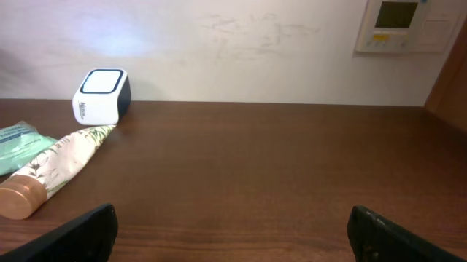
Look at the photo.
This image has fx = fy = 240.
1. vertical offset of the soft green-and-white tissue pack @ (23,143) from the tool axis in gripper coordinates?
Go 100 mm down.
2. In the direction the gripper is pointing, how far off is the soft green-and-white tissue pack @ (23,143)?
Something like 251 mm.
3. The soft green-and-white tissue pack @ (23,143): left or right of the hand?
Easy: left.
